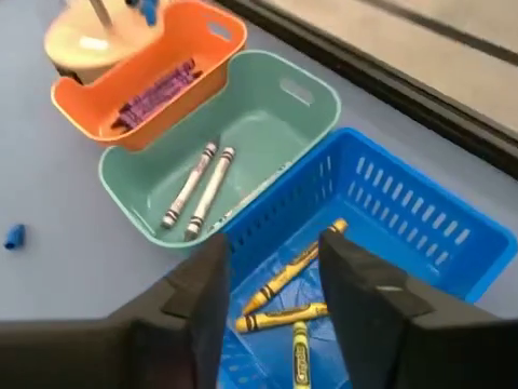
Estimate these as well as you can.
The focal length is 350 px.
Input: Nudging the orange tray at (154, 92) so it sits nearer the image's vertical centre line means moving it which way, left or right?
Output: right
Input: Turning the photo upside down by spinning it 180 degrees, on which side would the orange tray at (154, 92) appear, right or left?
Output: right
